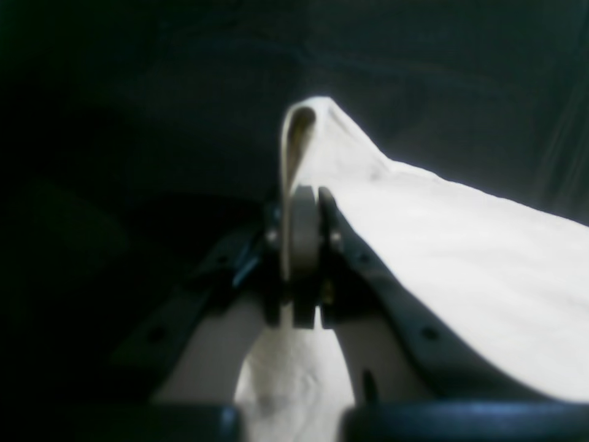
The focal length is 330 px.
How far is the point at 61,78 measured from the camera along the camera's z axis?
7.43 inches

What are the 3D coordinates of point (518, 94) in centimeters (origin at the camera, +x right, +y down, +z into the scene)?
(21.1, -11.9, 31.2)

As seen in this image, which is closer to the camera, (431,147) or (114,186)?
(114,186)

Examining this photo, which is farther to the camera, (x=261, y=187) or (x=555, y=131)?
(x=555, y=131)

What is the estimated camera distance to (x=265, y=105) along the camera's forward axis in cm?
22.3

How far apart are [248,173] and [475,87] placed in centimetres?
22.5

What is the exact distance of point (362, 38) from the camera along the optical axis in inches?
10.15

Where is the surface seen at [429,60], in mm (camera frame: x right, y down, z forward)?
(114, -135, 281)

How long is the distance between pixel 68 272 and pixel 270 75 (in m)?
0.17

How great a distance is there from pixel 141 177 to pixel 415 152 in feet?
0.67

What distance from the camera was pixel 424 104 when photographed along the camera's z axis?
276 mm

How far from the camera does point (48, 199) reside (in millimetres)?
180

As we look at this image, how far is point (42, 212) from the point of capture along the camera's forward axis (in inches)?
7.05

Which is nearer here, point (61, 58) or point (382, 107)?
point (61, 58)

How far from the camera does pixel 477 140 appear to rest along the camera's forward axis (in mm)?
291

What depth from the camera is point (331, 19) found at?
248 mm

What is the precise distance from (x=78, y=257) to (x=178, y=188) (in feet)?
0.21

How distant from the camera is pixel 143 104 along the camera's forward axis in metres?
0.20

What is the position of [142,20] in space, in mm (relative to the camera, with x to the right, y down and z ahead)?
(-93, -123, 205)

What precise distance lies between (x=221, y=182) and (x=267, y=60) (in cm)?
9.1

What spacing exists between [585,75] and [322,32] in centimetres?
30.4
